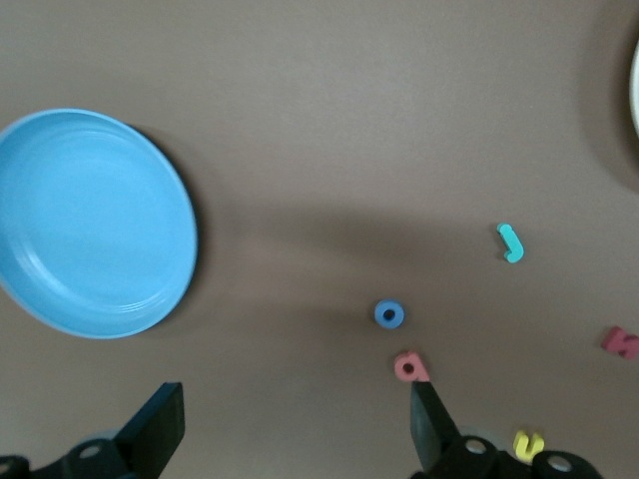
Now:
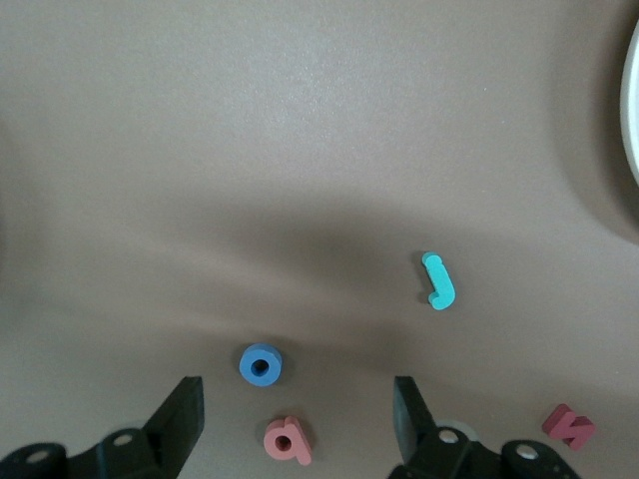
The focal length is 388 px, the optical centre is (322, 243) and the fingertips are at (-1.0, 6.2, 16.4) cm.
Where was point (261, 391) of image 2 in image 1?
[390, 332]
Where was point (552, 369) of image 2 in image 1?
[604, 299]
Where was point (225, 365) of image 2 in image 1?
[363, 316]
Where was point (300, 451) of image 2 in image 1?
[420, 373]
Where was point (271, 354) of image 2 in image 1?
[396, 304]
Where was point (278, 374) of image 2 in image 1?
[402, 318]
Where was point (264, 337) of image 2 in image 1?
[389, 294]
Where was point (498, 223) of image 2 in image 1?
[550, 197]
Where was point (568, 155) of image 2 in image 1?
[597, 143]
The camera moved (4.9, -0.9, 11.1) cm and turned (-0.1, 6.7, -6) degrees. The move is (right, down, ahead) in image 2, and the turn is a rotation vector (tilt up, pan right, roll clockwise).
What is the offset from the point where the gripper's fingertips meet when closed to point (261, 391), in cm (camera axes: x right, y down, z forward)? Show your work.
Match in image 1: (390, 332)
Lens distortion: small
Without the rotation = (390, 332) rotated by (0.1, -6.7, 6) degrees = (335, 334)
Parallax in x = 335 − 261 = 74 px
Pixels from centre = 335 − 322 = 13 px
Depth = (focal length × move right − pixels from centre × move ahead) ÷ parallax = (388 × 4.9 − 13 × 11.1) ÷ 74 = (1901.2 − 144.3) ÷ 74 = 1756.9 ÷ 74 = 23.7 cm
Right of the camera = (x − centre x) × depth ÷ focal length = (261 − 322) × 23.7 ÷ 388 = -3.7 cm
Down from the camera = (y − centre y) × depth ÷ focal length = (391 − 243) × 23.7 ÷ 388 = 9.0 cm
Offset = (right, down, depth) − fingertips = (-3.7, 9.0, 23.7) − (-1.0, 6.2, 16.4) = (-2.7, 2.8, 7.3) cm
Would the fingertips close on that exact spot? no
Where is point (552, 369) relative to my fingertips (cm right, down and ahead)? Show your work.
Match in image 1: (604, 299)
Lens distortion: small
Without the rotation = (604, 299) rotated by (0.1, -6.7, 6) degrees = (533, 319)
Parallax in y = 319 − 369 = -50 px
Pixels from centre = 319 − 243 = 76 px
Depth = (focal length × move down − pixels from centre × move ahead) ÷ parallax = (388 × (-0.9) − 76 × 11.1) ÷ (-50) = (-349.2 − 843.6) ÷ (-50) = -1192.8 ÷ (-50) = 23.9 cm
Right of the camera ≈ 14.4 cm
Down from the camera ≈ 7.8 cm
Offset = (right, down, depth) − fingertips = (14.4, 7.8, 23.9) − (-1.0, 6.2, 16.4) = (15.4, 1.6, 7.5) cm
Would the fingertips close on that exact spot? no
